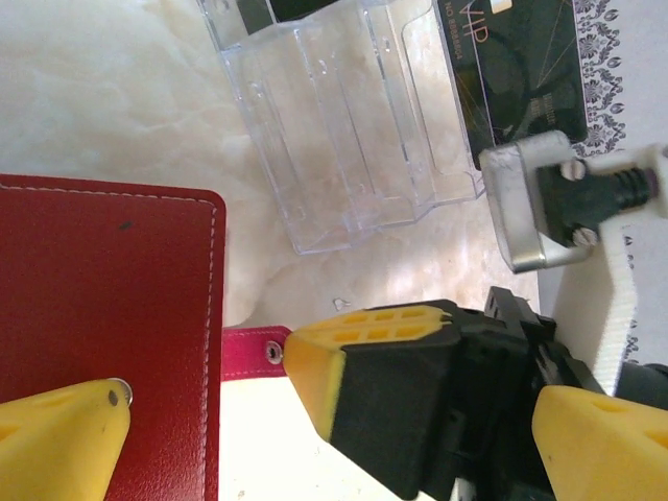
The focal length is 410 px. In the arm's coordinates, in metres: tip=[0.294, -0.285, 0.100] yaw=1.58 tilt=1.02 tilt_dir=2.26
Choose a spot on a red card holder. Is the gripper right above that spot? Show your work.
Red card holder: at (112, 266)
Spot straight below the gripper: (211, 379)
Gap right in the picture ~ -0.028 m
Gap up in the picture ~ 0.031 m
Picture right, in the arm's axes = (cos(yaw), sin(yaw)) = (cos(1.58), sin(1.58)) = (-0.009, 1.000)
Picture up, in the arm's axes = (-sin(yaw), cos(yaw)) = (-1.000, -0.009)
Move = gap right * picture right + gap up * picture up = -0.028 * (-0.009, 1.000) + 0.031 * (-1.000, -0.009) = (-0.031, -0.028) m
Goal = tip + move = (0.294, -0.285) + (-0.031, -0.028) = (0.263, -0.313) m
Length of the move = sqrt((-0.031)**2 + (-0.028)**2) = 0.042 m
Lined up (within 0.02 m)? 0.042 >= 0.02, so no
